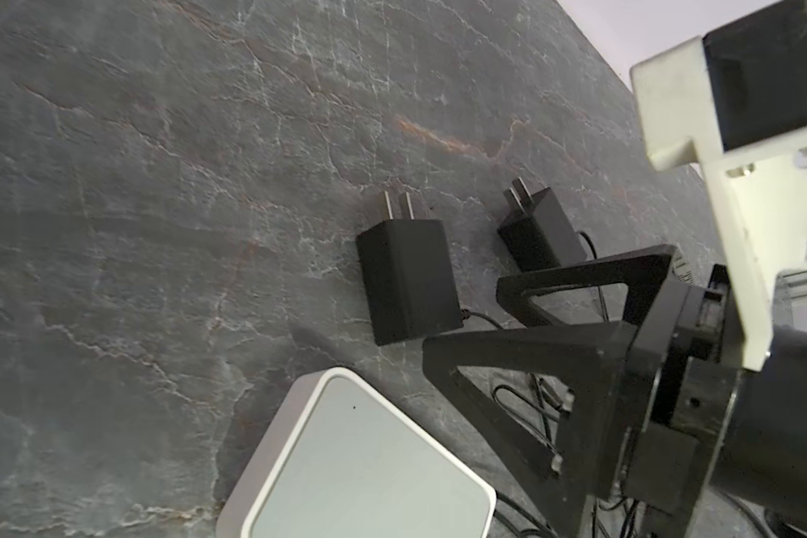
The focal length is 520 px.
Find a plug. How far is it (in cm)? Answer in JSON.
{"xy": [408, 279], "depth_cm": 22.1}
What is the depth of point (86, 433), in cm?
15.7
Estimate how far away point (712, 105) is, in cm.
12.9
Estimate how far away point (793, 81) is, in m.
0.119
